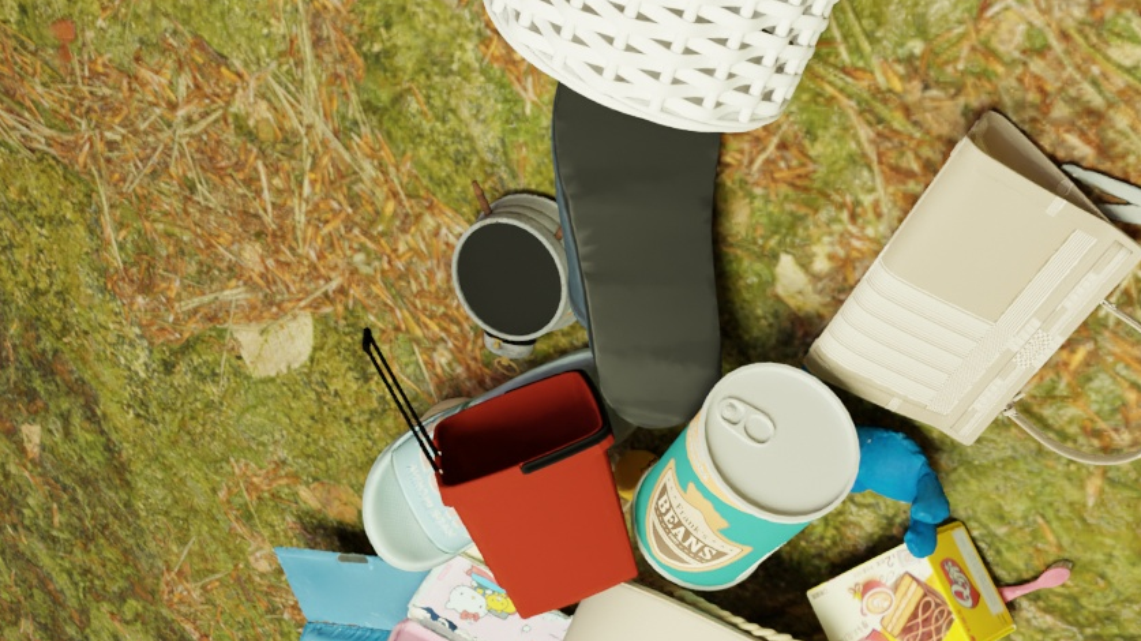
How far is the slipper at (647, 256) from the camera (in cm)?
81.5
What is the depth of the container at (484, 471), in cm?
82.4
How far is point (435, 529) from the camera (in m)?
0.897
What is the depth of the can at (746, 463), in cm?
79.0
